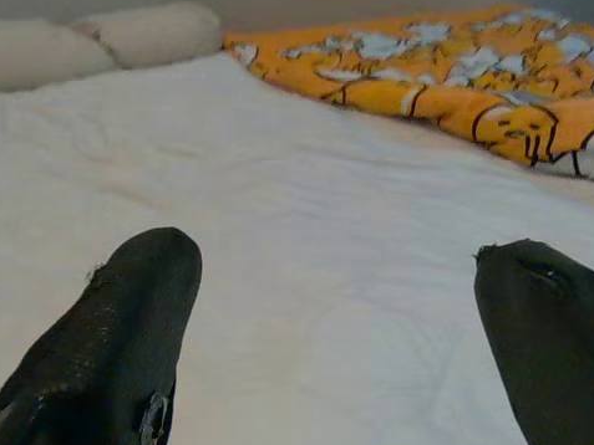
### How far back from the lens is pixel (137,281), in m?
0.078 meters.

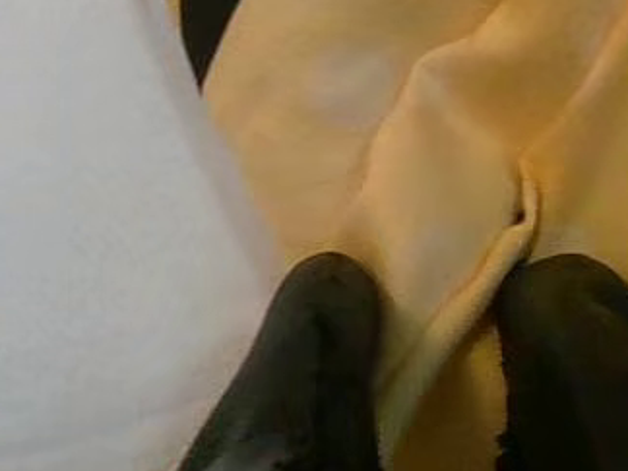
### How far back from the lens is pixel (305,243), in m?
0.109 meters.

